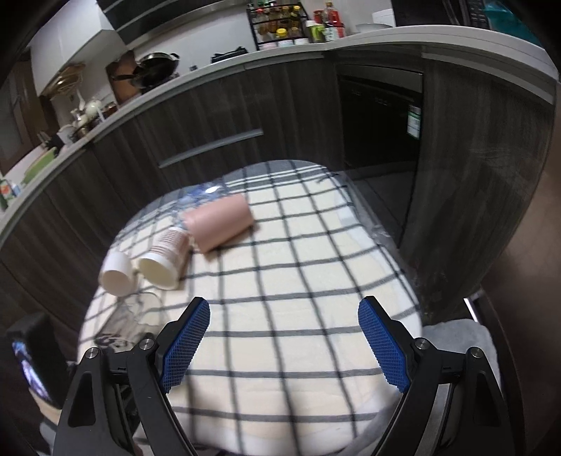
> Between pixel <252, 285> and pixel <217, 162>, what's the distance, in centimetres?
About 95 centimetres.
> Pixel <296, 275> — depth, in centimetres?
I'd estimate 29 centimetres.
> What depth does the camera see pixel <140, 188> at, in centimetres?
About 108 centimetres.
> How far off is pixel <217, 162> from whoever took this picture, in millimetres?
It's 1060 millimetres away.
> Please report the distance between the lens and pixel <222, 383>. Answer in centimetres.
Depth: 20 centimetres.
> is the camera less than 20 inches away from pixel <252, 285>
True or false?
true
